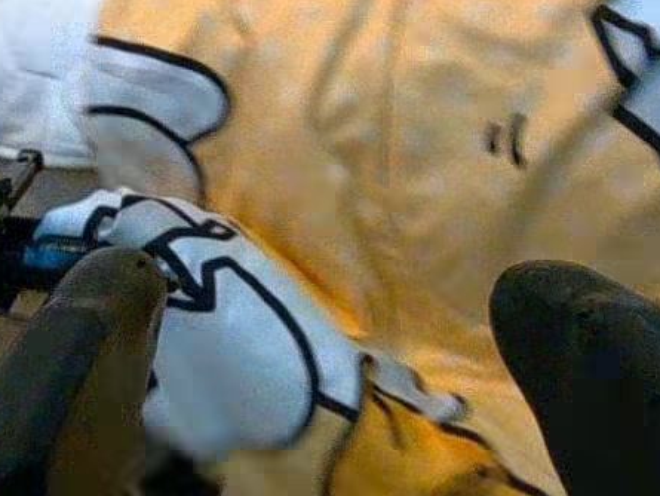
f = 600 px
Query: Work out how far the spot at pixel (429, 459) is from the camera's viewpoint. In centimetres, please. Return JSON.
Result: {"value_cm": 26.1}
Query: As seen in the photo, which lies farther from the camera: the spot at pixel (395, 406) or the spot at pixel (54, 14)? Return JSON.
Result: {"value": "spot at pixel (54, 14)"}
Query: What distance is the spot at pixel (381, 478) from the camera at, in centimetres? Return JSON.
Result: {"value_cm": 26.1}
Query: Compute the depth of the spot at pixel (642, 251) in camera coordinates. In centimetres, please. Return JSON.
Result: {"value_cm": 28.3}
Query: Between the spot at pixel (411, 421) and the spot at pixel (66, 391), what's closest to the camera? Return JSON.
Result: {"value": "spot at pixel (66, 391)"}
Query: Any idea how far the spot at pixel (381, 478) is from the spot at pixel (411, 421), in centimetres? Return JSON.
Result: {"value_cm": 2.8}
